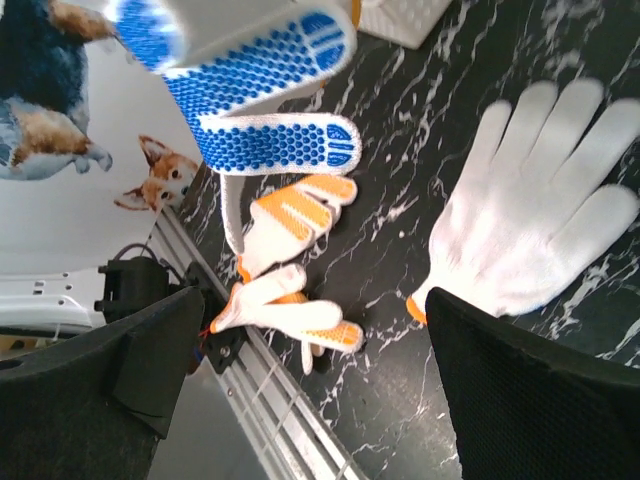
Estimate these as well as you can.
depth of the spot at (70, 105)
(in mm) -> 628 mm
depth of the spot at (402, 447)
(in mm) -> 325 mm
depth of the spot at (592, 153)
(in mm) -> 279 mm
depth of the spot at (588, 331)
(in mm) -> 259 mm
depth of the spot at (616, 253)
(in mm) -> 259 mm
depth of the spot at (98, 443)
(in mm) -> 79 mm
